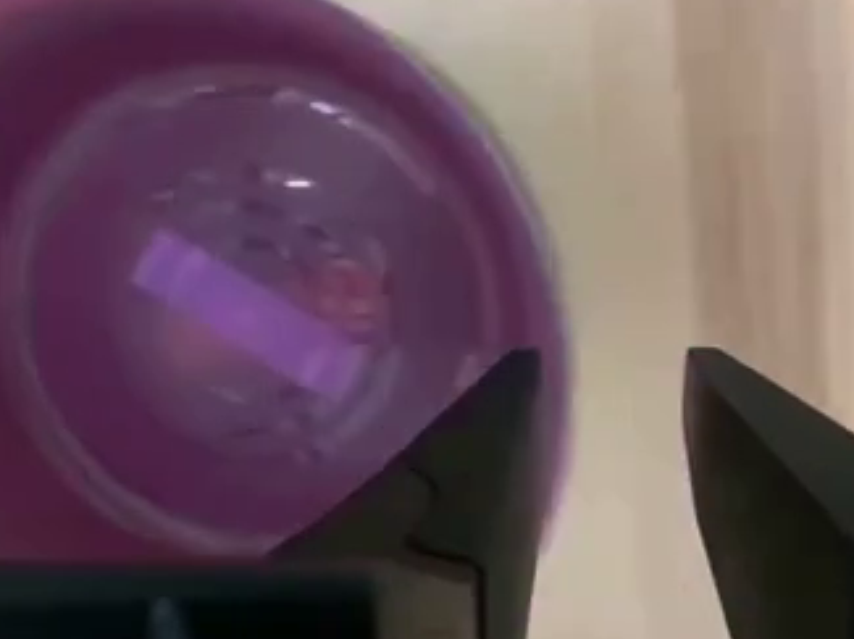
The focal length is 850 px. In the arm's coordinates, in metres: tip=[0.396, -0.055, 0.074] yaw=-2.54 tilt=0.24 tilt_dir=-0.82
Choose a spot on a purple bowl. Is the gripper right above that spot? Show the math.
Purple bowl: pixel (17, 324)
Spot straight below the gripper: (605, 272)
Offset right in the image ≈ -0.111 m
Offset up in the image ≈ -0.005 m
Image right, in the arm's axes = (cos(yaw), sin(yaw)) = (cos(-2.54), sin(-2.54)) = (-0.824, -0.566)
Image up, in the arm's axes = (-sin(yaw), cos(yaw)) = (0.566, -0.824)
Move = offset right · image right + offset up · image up = -0.111 · (-0.824, -0.566) + (-0.005) · (0.566, -0.824) = (0.089, 0.067) m
Target = tip + move = (0.396, -0.055) + (0.089, 0.067) = (0.485, 0.012) m
Length of the move = √(0.089² + 0.067²) = 0.111 m
Lined up (within 0.02 m)? 0.111 ≥ 0.02, so no
